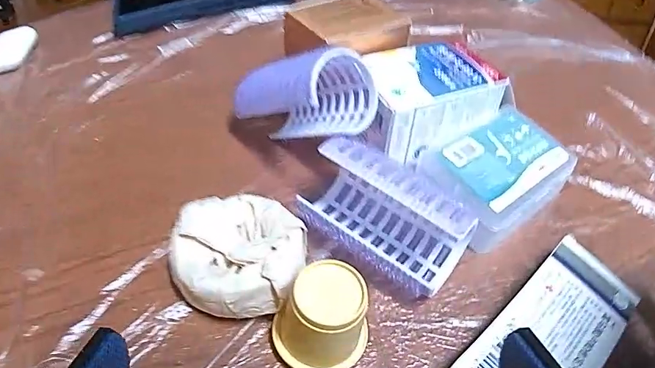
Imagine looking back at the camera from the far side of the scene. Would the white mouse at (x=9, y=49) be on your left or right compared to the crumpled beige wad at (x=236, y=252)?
right
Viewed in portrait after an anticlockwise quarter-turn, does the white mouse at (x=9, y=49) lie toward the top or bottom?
bottom
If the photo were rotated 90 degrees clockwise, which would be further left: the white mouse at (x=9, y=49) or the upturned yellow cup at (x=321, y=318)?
the upturned yellow cup
